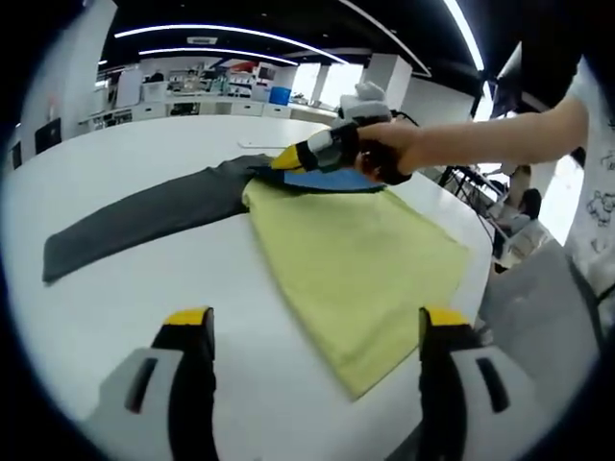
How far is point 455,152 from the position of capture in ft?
0.67

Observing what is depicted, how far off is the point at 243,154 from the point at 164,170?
19.2cm

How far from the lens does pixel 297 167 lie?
275 millimetres

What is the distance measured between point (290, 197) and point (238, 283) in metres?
0.17

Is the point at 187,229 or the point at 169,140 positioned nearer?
the point at 187,229

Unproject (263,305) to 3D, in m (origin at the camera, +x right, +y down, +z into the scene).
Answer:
(-0.044, 0.069, 0.159)

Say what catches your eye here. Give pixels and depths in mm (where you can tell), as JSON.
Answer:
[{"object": "white bench", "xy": [116, 288]}, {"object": "dark grey template", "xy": [145, 218], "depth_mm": 184}, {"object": "garment", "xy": [356, 259], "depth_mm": 234}]

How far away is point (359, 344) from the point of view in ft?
0.48

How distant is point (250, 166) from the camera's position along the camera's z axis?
1.155 ft

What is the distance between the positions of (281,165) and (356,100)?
0.14m

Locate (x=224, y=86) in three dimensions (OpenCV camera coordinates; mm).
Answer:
(-2725, -4149, 4565)

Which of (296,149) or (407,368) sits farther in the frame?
(296,149)

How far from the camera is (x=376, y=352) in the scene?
0.14 meters

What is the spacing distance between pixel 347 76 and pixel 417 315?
20.995 feet

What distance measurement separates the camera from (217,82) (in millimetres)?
4368

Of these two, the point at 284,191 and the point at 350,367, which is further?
the point at 284,191

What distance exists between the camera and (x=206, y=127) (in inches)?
23.50

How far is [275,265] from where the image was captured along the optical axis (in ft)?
0.64
